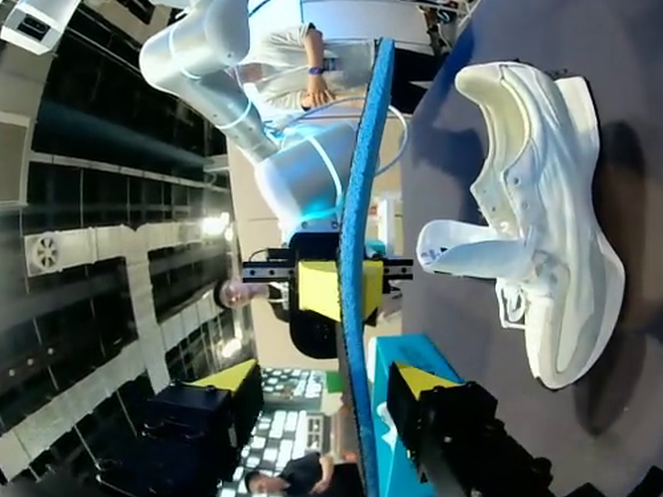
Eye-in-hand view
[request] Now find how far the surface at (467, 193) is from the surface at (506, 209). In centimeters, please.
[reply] approx 28.3 centimeters
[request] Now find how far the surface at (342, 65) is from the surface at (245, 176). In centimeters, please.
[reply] approx 133.8 centimeters
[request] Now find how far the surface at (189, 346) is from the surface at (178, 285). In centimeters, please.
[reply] approx 147.2 centimeters
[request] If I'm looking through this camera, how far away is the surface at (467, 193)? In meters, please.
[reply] 0.460 meters, roughly.
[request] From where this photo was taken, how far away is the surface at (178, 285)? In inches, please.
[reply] 219.5 inches, roughly.
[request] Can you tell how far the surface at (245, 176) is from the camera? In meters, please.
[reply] Maybe 2.202 meters.
